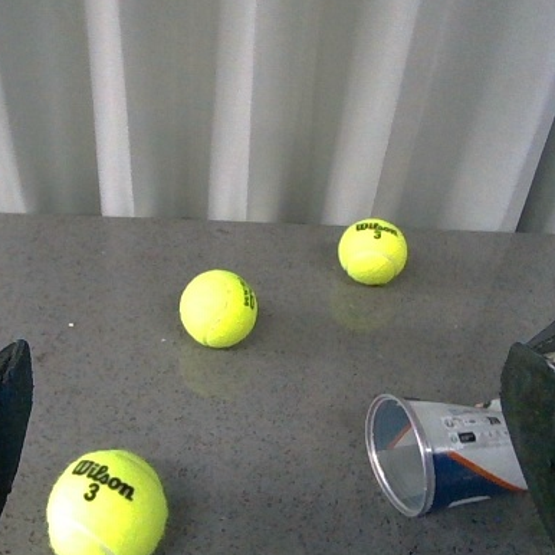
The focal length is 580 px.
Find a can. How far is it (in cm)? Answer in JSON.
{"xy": [440, 455], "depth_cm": 32.5}
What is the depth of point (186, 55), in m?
0.614
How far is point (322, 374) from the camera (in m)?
0.487
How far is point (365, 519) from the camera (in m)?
0.372
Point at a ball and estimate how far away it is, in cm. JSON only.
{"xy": [107, 512], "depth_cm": 30.6}
